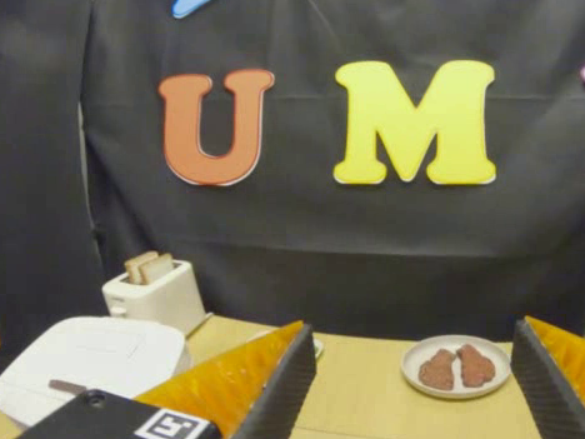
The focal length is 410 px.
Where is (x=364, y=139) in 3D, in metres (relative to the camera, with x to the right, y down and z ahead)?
(0.162, -0.207, 0.900)

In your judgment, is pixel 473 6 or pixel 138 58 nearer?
pixel 473 6

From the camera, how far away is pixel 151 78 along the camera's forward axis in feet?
3.25

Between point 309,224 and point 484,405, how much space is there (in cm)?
58.9

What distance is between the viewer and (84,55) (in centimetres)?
90.6

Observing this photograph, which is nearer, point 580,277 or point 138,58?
point 580,277

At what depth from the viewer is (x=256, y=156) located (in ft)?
3.19

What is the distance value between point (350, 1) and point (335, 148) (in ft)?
1.36

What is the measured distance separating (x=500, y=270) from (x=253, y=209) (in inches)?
23.85

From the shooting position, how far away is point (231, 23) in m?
0.92

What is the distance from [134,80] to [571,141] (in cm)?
111.6

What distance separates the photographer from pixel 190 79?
38.16 inches

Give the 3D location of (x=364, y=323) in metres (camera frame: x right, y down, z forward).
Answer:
(0.161, 0.288, 0.945)

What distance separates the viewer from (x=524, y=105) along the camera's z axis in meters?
0.77

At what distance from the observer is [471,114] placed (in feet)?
2.67

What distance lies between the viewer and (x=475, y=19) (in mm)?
774

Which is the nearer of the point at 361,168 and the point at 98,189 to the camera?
the point at 361,168
